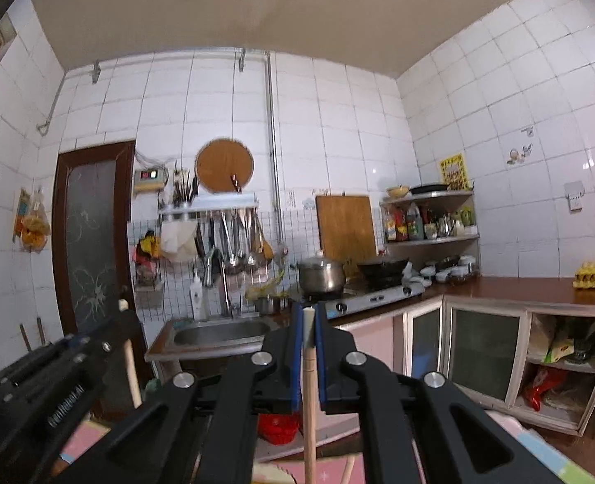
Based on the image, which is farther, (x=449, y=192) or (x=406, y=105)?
(x=406, y=105)

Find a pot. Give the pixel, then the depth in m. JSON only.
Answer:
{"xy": [321, 275], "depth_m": 1.239}

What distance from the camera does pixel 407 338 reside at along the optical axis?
1183mm

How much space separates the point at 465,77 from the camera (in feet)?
4.471

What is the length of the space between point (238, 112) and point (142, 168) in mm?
741

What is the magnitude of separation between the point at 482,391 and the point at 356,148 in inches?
75.07

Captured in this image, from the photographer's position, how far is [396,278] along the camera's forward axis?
1373 millimetres

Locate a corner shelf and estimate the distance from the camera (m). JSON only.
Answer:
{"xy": [432, 241], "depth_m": 1.567}

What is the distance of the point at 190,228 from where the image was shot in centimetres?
129.6

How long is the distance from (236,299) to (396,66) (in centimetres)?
245.3

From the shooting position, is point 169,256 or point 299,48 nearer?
point 169,256

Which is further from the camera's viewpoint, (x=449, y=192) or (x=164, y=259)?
(x=449, y=192)

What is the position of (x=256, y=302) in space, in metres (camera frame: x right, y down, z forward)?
(-0.244, 0.354, 1.459)

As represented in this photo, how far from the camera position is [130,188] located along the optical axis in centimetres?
129.4

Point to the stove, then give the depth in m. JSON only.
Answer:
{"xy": [373, 301], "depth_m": 1.196}

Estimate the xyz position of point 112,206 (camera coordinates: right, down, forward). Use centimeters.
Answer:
(-115.1, -22.0, 126.4)

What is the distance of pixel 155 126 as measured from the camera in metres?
1.353

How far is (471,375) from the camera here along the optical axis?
3.500 feet

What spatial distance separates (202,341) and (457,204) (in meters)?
1.897

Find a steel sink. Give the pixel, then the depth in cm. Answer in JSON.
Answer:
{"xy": [219, 331], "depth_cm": 110.7}

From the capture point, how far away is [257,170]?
1.570 m
